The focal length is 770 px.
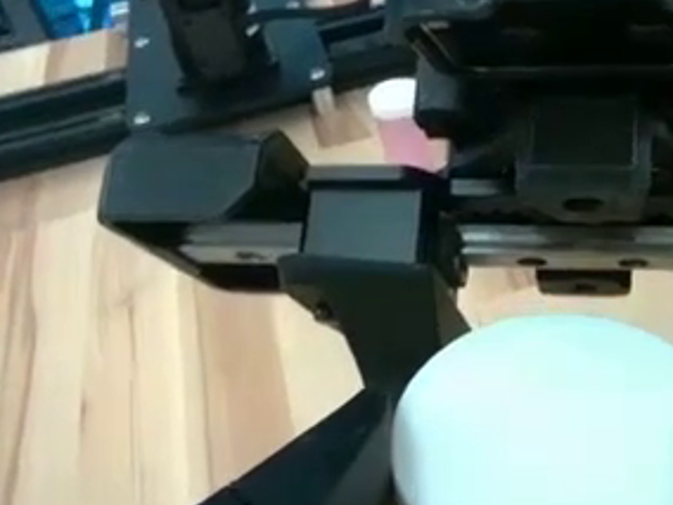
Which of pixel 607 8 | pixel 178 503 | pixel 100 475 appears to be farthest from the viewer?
pixel 100 475

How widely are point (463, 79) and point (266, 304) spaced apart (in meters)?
0.267

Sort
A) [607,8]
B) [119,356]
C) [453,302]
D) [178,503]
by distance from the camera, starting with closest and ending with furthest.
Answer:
[607,8]
[453,302]
[178,503]
[119,356]

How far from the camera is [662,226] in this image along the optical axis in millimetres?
136

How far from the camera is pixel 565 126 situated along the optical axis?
12.4 centimetres

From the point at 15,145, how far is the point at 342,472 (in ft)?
1.574

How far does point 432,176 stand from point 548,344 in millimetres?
46

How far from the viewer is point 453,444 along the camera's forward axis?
0.099m

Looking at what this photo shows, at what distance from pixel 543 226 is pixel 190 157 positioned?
0.066 m

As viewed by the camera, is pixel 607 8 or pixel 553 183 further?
pixel 553 183

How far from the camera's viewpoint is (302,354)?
34.9cm

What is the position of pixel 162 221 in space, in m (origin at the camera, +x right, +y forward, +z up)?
(-0.030, 0.143, 0.005)

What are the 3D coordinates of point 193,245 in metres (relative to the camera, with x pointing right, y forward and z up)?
(-0.027, 0.157, 0.001)

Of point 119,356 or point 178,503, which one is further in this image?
point 119,356

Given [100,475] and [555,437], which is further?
[100,475]

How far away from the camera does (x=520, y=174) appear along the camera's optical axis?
126 millimetres

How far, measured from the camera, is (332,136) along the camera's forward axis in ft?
1.562

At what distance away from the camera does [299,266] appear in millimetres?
135

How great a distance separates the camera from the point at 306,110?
50.3 cm

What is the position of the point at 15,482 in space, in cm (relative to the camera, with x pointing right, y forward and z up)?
(-12.7, 33.3, -9.3)

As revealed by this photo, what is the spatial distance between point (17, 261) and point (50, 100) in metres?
0.140

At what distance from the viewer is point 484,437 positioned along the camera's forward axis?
0.322 feet

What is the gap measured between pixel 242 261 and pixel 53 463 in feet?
0.680
